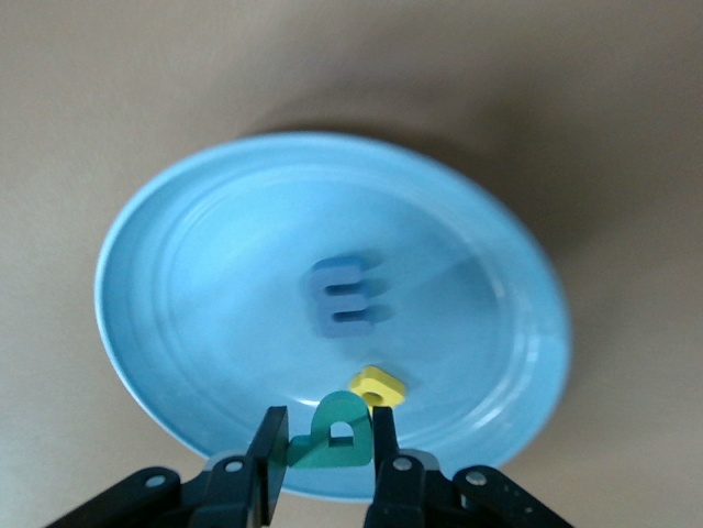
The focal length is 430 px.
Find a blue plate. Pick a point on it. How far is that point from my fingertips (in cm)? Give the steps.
Where the fingertips would meet: at (328, 430), depth ≈ 16.4 cm
Blue plate: at (176, 231), depth ≈ 17.5 cm
Forward = object depth - fingertip depth = 17.5 - 16.4 = 1.1 cm
Right of the fingertips ≈ -6.3 cm
Down from the fingertips ≈ -7.8 cm
Distance = √(forward² + right² + down²) = √(1.1² + (-6.3)² + (-7.8)²) = 10.1 cm
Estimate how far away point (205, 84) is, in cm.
15.0
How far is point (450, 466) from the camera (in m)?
0.21
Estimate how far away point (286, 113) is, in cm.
15.2
